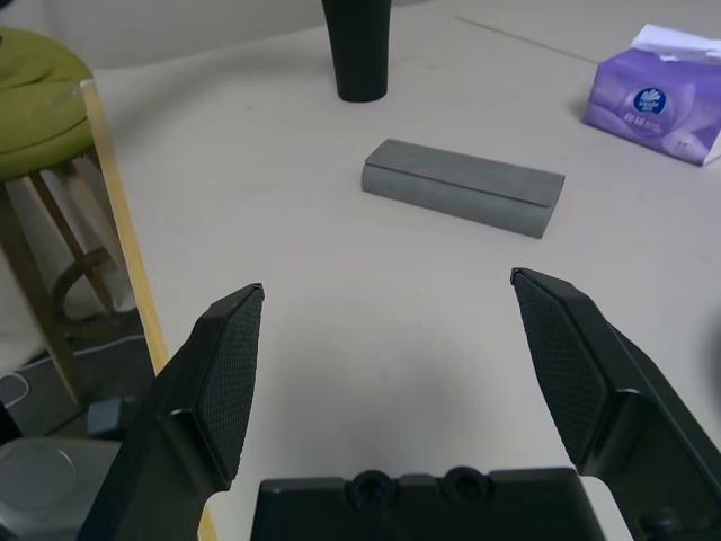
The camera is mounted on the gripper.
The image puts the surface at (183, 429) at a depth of 81 millimetres.
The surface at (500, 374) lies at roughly 249 millimetres from the camera.
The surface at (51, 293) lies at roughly 1088 millimetres from the camera.
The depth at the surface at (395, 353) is 266 millimetres.
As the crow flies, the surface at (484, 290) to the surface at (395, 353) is 80 millimetres.
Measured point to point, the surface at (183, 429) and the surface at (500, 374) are 206 millimetres apart.
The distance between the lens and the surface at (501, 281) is 303 millimetres.
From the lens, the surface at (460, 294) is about 296 millimetres away.
